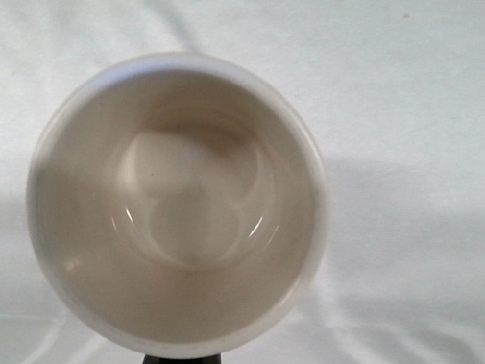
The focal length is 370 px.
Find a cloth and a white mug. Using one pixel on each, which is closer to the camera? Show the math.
Cloth: at (396, 346), depth ≈ 32.6 cm
White mug: at (177, 192), depth ≈ 18.9 cm
Depths: 18.9 < 32.6
Closer: white mug
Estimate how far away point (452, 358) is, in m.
0.33
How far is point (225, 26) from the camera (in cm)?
29.2
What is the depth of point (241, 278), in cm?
17.2
